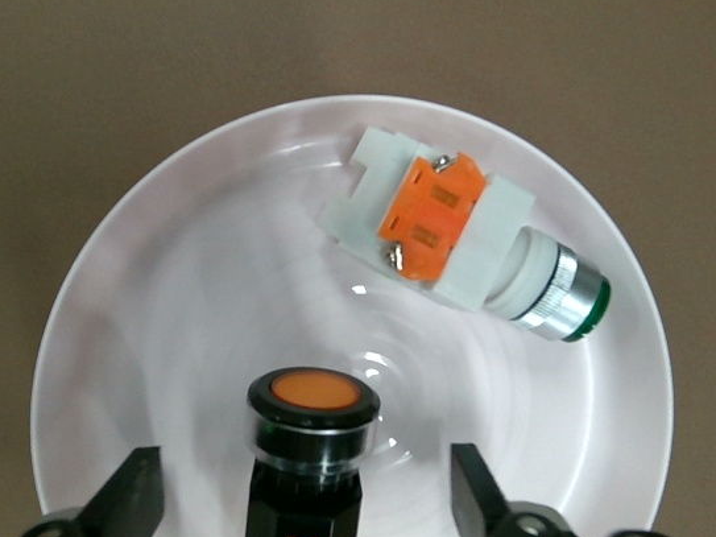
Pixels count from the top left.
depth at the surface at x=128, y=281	6 inches
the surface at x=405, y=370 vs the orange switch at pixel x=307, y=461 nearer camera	the orange switch at pixel x=307, y=461
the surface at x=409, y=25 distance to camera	6 inches
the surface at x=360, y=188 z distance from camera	6 inches
